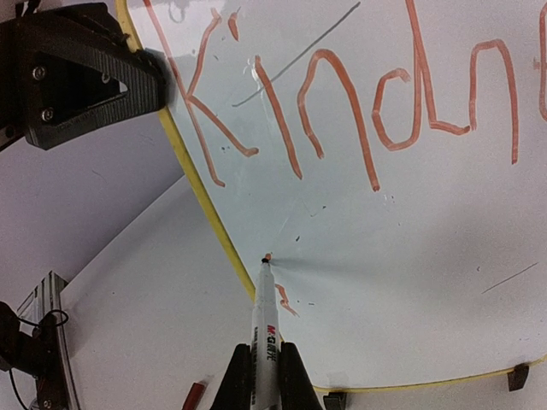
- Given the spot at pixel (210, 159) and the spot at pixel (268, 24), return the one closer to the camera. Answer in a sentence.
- The spot at pixel (268, 24) is in front.
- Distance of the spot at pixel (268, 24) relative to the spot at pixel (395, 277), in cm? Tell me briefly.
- Just about 12.0 centimetres.
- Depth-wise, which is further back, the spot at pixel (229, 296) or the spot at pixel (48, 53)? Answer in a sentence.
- The spot at pixel (229, 296) is the more distant one.
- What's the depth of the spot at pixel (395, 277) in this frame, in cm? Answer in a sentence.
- It's roughly 12.9 centimetres from the lens.
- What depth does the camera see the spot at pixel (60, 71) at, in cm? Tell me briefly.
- Looks like 10.3 centimetres.
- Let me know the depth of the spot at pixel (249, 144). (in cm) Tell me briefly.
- 11.1 centimetres.
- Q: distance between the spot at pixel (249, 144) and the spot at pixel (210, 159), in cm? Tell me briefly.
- 1.8 centimetres or so.
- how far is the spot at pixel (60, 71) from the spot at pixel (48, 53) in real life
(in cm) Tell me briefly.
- About 1.1 centimetres.
